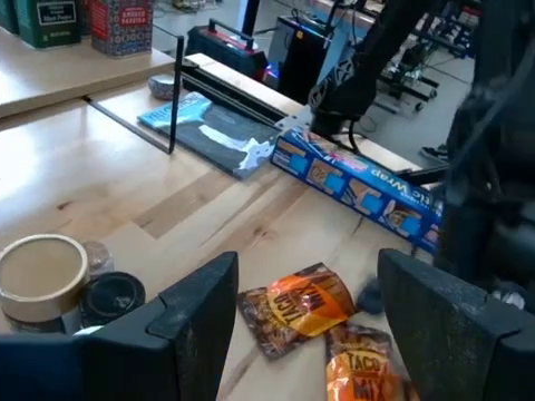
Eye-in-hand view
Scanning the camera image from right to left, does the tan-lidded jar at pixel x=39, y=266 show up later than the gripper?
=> yes
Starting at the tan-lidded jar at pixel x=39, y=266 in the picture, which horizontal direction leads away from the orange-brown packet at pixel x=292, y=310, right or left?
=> left
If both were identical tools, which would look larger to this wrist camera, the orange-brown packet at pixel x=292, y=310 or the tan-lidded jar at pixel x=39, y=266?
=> the tan-lidded jar
